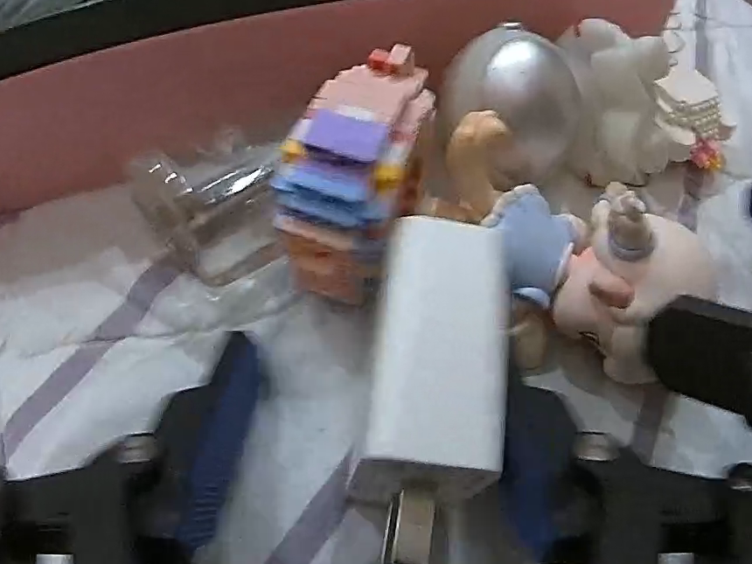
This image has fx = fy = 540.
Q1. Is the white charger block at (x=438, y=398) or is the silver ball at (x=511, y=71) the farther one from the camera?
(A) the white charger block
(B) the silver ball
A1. (B) the silver ball

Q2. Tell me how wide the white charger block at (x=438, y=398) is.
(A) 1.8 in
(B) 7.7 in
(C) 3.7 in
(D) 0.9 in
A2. (D) 0.9 in

